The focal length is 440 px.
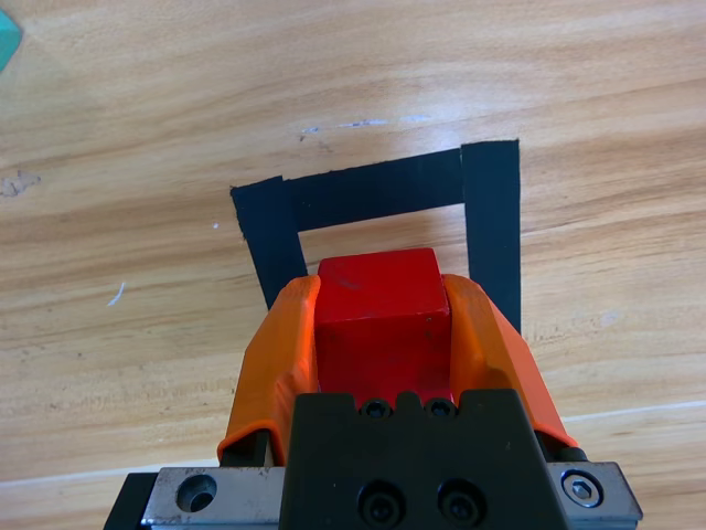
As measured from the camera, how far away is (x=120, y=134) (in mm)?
149

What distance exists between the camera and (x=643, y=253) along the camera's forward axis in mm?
164

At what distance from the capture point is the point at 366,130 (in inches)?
5.80

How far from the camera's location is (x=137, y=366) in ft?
0.627

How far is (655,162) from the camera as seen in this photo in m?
0.150

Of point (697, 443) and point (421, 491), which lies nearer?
point (421, 491)

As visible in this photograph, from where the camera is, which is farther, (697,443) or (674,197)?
(697,443)

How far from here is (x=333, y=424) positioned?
0.075 m

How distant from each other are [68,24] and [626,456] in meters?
0.289

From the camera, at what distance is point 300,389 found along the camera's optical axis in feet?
0.325

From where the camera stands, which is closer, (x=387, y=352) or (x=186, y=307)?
(x=387, y=352)

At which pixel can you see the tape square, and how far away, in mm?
(375, 191), 156 mm

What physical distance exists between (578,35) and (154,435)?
0.238m

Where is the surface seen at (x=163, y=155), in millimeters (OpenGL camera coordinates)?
(-66, 40, -152)

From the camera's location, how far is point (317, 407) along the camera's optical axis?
0.258 ft

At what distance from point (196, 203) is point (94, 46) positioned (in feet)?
0.190

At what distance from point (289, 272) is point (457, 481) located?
0.383 feet

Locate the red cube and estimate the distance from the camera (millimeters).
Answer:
(383, 320), 119 millimeters

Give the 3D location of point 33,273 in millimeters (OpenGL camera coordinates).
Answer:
(-128, -2, -173)
